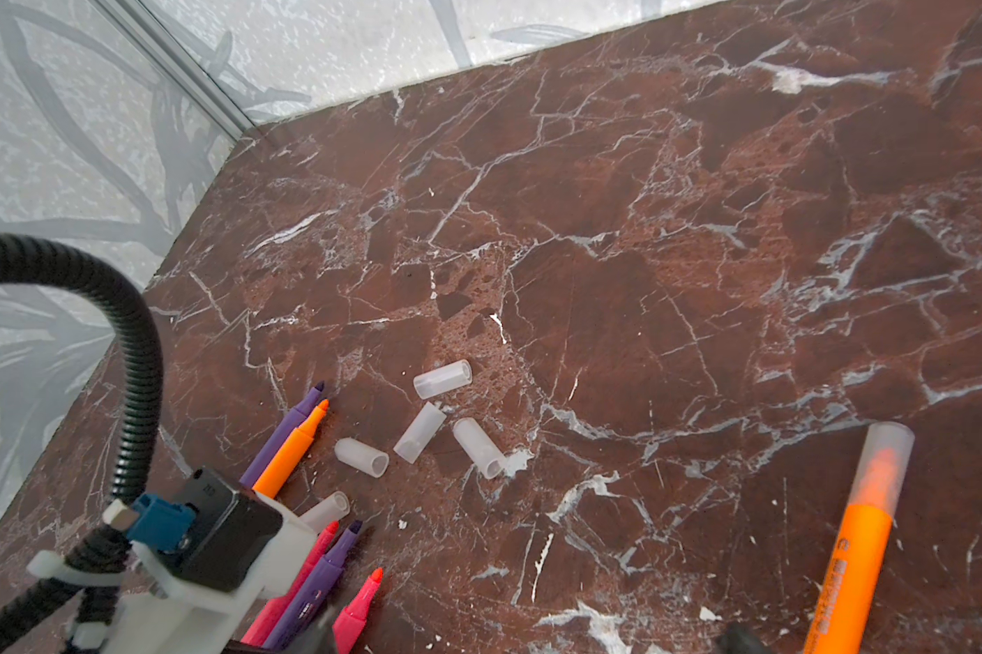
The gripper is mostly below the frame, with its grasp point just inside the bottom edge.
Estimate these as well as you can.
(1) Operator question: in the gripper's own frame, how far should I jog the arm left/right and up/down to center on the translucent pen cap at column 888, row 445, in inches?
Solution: Move 5.9 in to the right and 0.8 in down.
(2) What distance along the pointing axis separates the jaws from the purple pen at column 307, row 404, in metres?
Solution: Approx. 0.242 m.
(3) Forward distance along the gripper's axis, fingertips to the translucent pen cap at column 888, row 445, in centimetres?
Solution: Approx. 9.3 cm.
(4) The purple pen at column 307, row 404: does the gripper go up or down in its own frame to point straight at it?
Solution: For pointing at the purple pen at column 307, row 404, the required vertical shift in gripper coordinates is down.
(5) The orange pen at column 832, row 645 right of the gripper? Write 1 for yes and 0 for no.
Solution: 1
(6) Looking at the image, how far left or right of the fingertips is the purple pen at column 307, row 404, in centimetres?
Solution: Something like 15.3 cm to the left.
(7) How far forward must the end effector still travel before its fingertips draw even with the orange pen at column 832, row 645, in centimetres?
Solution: 4.9 cm forward.
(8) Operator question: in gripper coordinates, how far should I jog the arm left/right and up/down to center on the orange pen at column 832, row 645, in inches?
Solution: To center the orange pen at column 832, row 645 on the tool axis, the gripper moves 4.6 in to the right and 2.9 in down.
